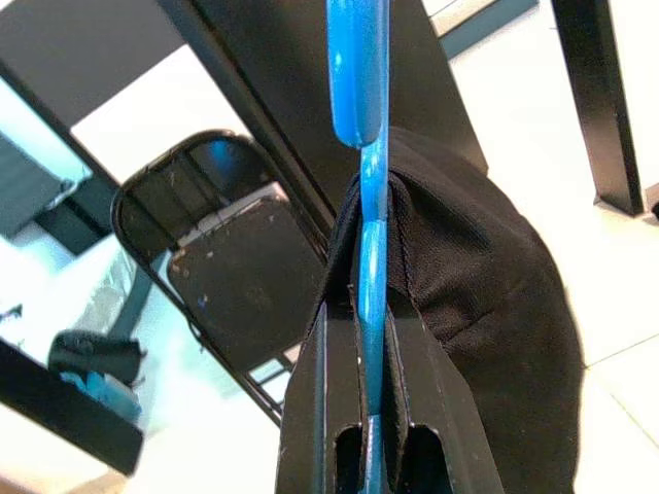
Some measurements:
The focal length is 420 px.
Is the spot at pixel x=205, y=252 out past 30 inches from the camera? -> yep
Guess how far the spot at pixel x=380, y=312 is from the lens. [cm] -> 8.3 centimeters
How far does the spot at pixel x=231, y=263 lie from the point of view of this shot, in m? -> 0.997 meters
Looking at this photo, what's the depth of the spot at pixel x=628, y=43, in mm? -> 917 millimeters
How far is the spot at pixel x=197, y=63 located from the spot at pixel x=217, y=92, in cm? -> 6.9 centimeters
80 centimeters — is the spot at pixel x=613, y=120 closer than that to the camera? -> nope
